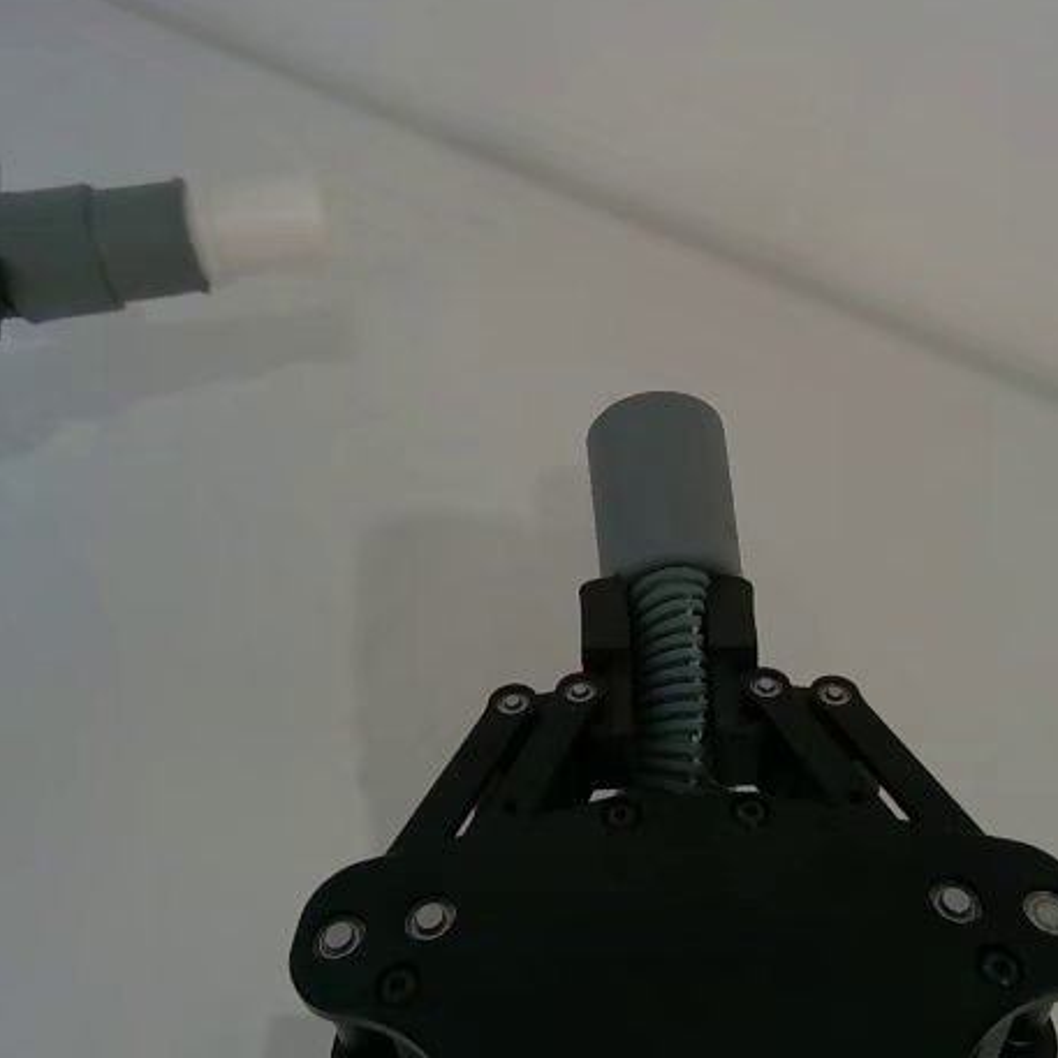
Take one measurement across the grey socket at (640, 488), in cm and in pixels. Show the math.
Physical size ≈ 2.6 cm
Opposite edges: (591, 494), (731, 478)
Size in the image = sqrt((731 - 591)^2 + (494 - 478)^2) = 141 px
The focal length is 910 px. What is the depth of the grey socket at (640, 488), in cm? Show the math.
Distance = focal length * physical size / size in the image = 910 * 2.6 / 141 = 16.8 cm
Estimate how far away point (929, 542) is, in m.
0.26
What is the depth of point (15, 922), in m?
0.17
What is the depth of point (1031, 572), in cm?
25.8
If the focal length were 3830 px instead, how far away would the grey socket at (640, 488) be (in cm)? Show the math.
Distance = focal length * physical size / size in the image = 3830 * 2.6 / 141 = 70.6 cm
